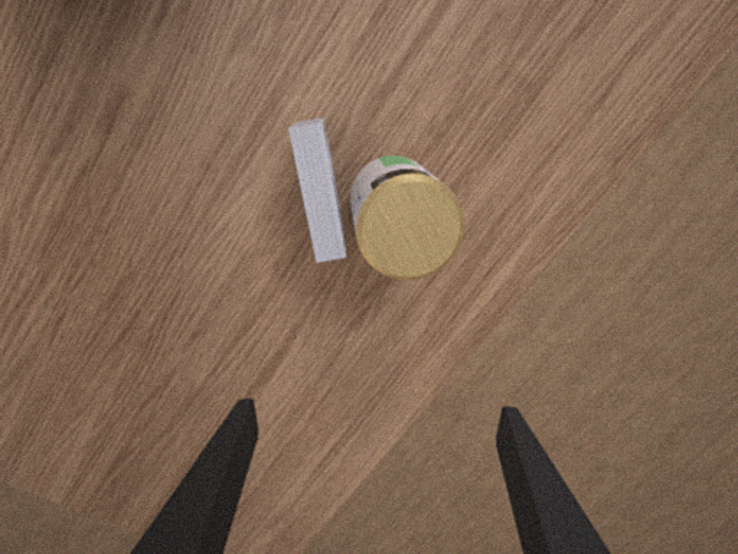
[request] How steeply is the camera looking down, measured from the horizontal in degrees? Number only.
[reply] 68
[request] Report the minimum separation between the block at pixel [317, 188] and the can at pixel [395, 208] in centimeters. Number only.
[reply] 1.0
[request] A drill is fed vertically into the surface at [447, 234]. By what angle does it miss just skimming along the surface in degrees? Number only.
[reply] 90
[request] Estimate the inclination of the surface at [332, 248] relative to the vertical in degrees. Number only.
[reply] 90
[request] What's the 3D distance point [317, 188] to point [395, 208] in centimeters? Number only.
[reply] 6.0
